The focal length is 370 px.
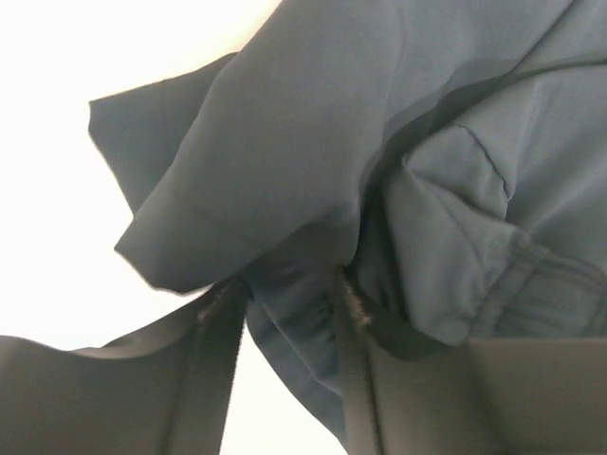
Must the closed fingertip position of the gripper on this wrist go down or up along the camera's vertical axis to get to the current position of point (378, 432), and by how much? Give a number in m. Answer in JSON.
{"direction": "down", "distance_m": 0.021}

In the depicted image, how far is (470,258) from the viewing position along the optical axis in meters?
0.138

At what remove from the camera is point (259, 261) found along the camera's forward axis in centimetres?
12.9

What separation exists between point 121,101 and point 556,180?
0.158 m

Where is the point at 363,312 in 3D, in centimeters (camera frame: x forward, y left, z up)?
(9.7, -1.6, -2.1)

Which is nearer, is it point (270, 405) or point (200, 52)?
point (200, 52)

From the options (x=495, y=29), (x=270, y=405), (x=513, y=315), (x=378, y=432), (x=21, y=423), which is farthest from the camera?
(x=270, y=405)

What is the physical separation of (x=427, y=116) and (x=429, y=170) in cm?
1.9

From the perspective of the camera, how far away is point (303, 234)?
128 millimetres

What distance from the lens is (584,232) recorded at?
153 millimetres

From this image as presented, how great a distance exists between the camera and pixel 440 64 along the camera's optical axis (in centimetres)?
12.2

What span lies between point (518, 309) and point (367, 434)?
0.101m

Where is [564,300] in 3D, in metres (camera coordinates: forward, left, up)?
(0.148, -0.104, -0.028)

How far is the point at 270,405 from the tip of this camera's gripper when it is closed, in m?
0.087

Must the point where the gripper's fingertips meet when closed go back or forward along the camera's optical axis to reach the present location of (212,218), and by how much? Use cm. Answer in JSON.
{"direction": "back", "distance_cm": 3.7}

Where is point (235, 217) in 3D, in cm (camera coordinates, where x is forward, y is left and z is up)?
(11.3, 2.1, 0.4)

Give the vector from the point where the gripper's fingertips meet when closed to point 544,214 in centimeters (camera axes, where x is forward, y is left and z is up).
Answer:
(0.1, -10.4, 2.3)

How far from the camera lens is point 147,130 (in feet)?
0.375

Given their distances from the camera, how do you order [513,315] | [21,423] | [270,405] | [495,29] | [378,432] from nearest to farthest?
1. [21,423]
2. [378,432]
3. [495,29]
4. [513,315]
5. [270,405]

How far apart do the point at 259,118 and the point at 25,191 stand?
0.071 metres

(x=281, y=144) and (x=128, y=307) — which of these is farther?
(x=128, y=307)

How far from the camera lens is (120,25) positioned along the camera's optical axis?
98mm

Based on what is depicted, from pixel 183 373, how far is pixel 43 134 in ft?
0.258

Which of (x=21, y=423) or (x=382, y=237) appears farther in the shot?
(x=382, y=237)

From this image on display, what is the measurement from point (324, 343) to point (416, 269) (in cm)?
4.4

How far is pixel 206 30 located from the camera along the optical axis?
0.107 meters

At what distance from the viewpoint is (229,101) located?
101 millimetres
